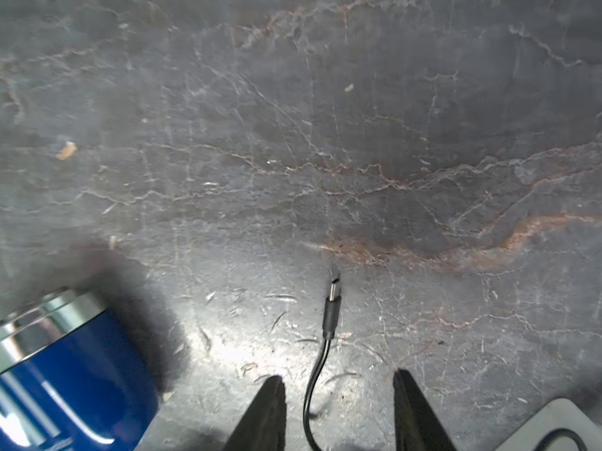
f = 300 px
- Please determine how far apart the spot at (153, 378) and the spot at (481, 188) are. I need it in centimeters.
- 17 cm
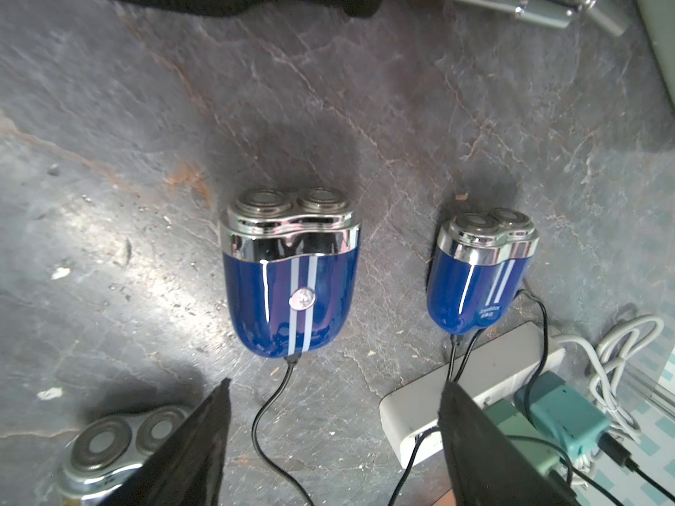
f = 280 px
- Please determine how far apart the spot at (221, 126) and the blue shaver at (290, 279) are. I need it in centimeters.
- 6 cm
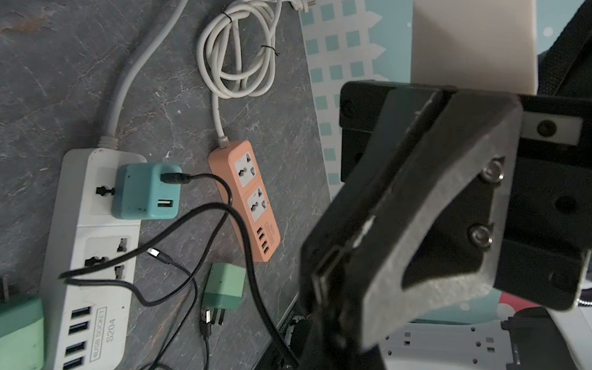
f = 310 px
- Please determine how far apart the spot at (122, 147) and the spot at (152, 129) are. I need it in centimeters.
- 4 cm
